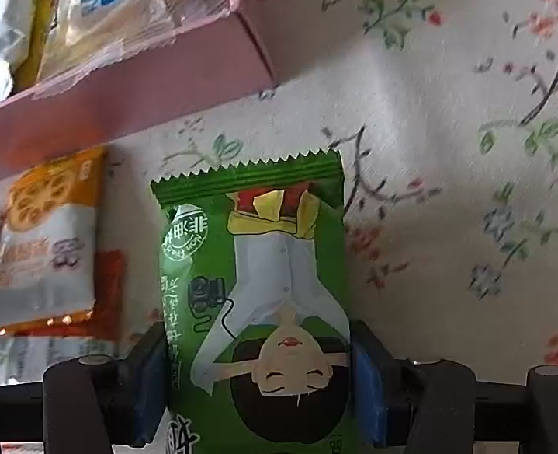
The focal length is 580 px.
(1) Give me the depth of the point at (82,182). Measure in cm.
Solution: 20.1
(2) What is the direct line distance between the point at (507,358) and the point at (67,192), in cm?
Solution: 15.5
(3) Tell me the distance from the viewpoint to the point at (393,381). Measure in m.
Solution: 0.095
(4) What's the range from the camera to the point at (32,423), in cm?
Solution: 8.2
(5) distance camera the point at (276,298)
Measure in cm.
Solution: 11.5
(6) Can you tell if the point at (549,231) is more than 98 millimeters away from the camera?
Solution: yes
